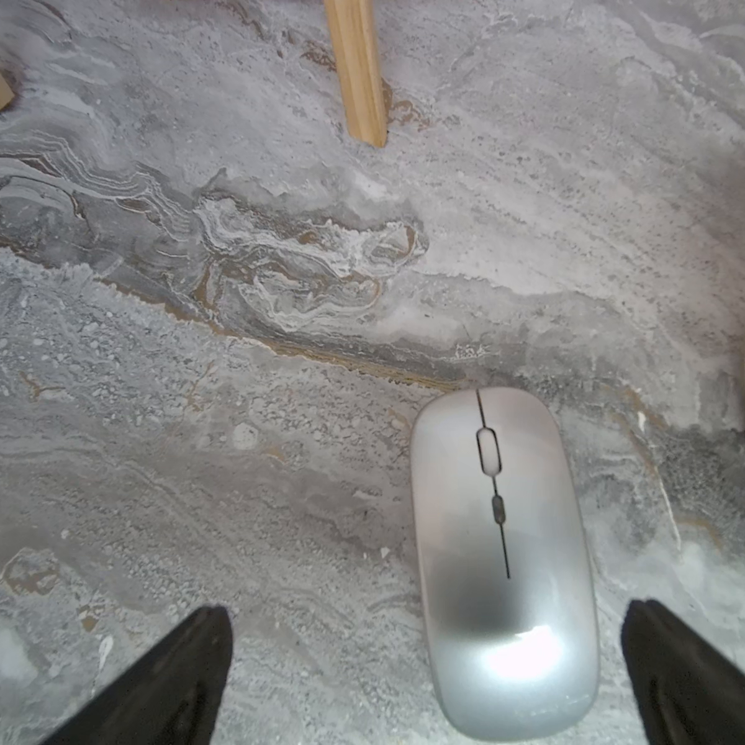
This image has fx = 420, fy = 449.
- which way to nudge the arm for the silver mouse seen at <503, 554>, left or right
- Right
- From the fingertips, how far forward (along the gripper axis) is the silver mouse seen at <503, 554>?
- Approx. 1.3 in
